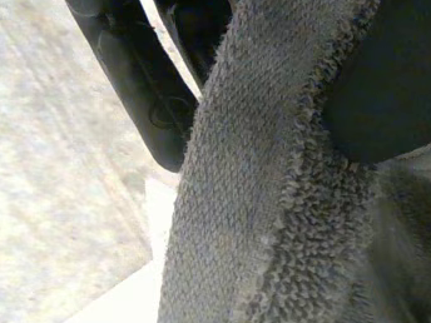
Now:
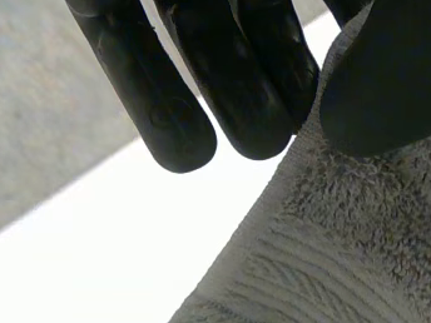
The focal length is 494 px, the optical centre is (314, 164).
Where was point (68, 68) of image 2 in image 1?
[18, 245]
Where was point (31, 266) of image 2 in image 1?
out of view
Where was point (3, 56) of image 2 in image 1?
out of view
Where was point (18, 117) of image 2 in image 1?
out of view
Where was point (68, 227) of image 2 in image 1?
out of view
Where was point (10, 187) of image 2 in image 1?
out of view
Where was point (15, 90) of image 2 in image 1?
out of view
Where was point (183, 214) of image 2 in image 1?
out of view
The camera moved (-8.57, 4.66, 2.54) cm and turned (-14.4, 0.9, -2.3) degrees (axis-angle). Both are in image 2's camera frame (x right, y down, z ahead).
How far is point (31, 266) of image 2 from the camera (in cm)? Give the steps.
In image 1: out of view, so can't triangulate
Depth ≈ 48.6 cm
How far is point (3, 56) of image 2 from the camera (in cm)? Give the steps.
In image 1: out of view, so can't triangulate
Depth ≈ 53.4 cm
